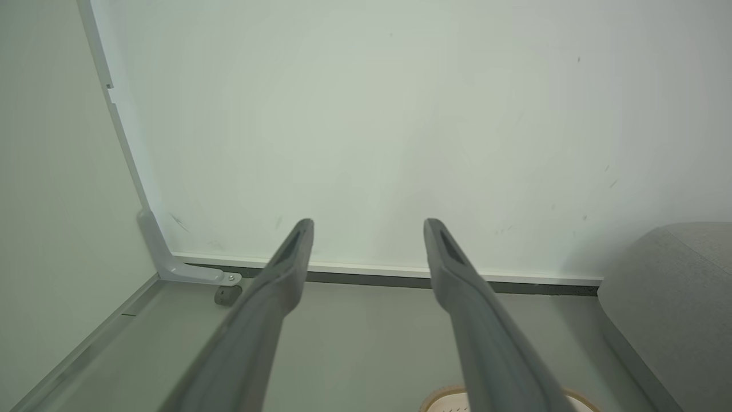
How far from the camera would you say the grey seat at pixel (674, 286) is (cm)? 46.7 centimeters
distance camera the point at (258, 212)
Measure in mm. 668 millimeters
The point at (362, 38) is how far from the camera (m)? 0.492 meters
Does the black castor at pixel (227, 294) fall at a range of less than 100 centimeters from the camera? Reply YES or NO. YES
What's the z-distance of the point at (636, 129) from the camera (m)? 0.559 meters
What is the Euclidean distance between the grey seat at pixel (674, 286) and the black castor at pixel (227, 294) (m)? 0.909 meters
